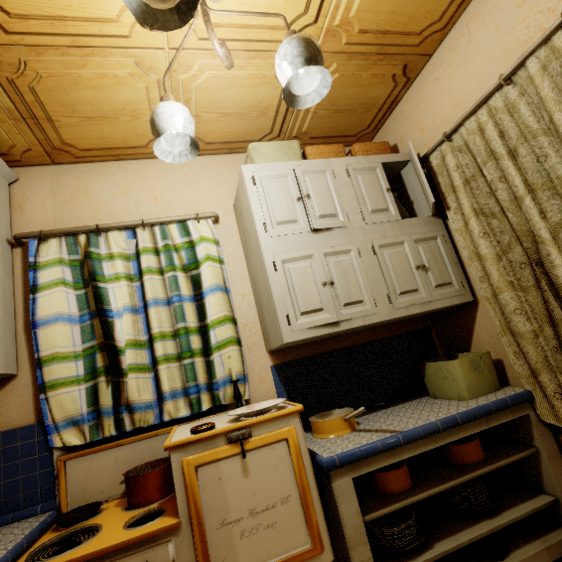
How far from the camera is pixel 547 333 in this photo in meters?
1.65

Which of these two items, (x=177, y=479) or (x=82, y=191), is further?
(x=82, y=191)

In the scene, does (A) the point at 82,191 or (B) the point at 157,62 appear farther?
(A) the point at 82,191

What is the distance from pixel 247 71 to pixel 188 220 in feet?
3.19

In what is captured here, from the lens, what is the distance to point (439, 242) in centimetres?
215

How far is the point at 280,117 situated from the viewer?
2.30 metres

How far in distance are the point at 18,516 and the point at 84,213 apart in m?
1.74

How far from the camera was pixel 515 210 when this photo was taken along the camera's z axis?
1.63 m

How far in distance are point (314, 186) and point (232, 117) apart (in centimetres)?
77

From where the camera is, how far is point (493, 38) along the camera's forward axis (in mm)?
1756

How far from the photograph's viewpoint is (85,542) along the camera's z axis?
1.20m

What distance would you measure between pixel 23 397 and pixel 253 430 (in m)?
1.38

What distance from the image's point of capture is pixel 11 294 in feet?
6.00

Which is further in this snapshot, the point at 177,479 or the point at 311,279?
the point at 311,279

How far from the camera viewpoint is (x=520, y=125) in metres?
1.61

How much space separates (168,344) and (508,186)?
2.07 meters

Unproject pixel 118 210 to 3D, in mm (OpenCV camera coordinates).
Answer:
(-1135, -493, 2181)

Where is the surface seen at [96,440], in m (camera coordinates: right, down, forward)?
(-1.07, 0.92, 1.79)

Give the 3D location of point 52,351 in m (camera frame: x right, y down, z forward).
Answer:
(-1.31, 0.40, 1.76)

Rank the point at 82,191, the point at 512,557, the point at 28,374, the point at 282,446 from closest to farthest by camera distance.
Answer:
1. the point at 282,446
2. the point at 512,557
3. the point at 28,374
4. the point at 82,191

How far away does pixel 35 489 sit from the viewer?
160 centimetres

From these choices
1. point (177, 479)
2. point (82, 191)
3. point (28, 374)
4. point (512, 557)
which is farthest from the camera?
point (82, 191)

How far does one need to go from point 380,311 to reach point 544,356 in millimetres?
832
